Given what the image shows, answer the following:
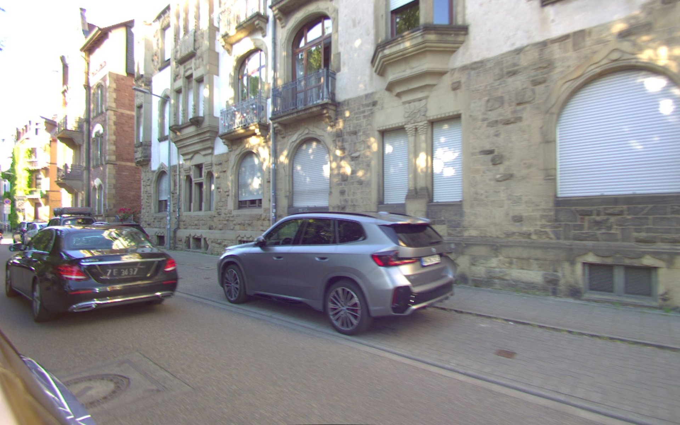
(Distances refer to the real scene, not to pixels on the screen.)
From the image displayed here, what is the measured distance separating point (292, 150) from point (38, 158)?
159 feet

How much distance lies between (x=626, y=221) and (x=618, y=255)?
55 cm

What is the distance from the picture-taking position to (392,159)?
9.09m

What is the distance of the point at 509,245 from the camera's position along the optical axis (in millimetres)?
6887

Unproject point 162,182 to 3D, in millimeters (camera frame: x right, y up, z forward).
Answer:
(-8959, 1460, 18320)

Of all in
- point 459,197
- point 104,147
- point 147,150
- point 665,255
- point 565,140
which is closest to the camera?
point 665,255

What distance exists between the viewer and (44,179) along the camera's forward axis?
43550mm

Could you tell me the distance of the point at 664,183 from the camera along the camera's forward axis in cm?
562

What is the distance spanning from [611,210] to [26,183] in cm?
5648

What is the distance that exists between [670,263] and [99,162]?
29.6 m

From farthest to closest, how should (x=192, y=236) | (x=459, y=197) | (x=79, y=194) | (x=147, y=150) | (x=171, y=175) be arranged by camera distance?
(x=79, y=194) > (x=147, y=150) > (x=171, y=175) > (x=192, y=236) > (x=459, y=197)

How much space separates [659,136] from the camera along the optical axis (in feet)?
18.6

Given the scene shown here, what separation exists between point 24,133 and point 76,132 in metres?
30.4

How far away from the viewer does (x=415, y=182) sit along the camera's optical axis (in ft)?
27.8

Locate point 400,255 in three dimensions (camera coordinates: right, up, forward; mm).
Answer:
(804, -530, 4322)

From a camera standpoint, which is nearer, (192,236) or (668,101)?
(668,101)

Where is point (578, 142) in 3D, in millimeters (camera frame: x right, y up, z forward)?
(4409, 1217, 6397)

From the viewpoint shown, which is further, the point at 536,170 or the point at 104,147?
the point at 104,147

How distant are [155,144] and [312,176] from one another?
39.0 feet

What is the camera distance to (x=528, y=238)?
673cm

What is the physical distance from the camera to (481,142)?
7.37m

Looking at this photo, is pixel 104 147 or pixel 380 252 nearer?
pixel 380 252

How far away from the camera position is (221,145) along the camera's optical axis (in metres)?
14.2
